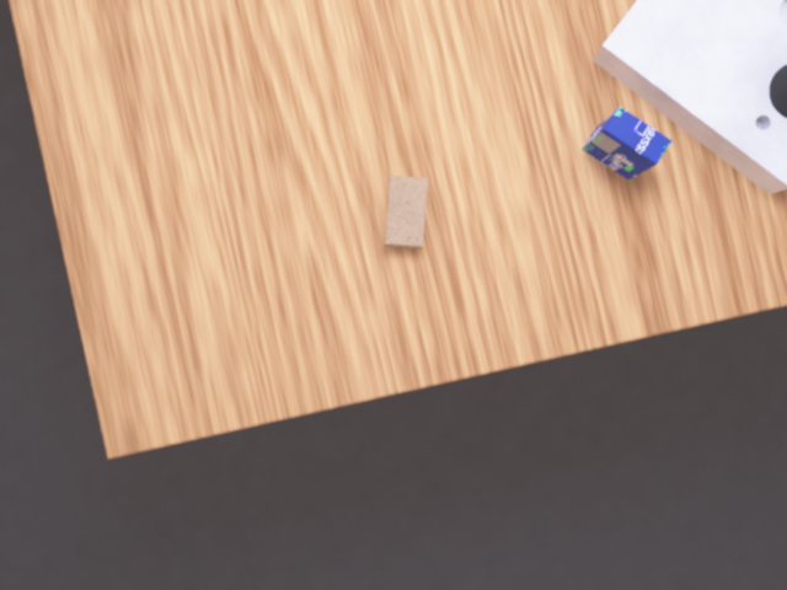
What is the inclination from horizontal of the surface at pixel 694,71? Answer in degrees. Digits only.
0
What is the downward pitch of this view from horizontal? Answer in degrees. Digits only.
89
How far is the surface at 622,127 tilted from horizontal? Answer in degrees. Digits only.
0
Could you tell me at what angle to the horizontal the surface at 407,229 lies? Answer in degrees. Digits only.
0
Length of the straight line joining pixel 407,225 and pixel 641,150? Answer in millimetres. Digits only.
210
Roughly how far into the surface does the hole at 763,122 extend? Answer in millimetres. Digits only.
16
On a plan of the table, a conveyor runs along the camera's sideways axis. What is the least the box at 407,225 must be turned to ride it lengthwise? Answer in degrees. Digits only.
86
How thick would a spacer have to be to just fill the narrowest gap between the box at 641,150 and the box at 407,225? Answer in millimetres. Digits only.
149
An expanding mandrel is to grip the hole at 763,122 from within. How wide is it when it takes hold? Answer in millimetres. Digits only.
14
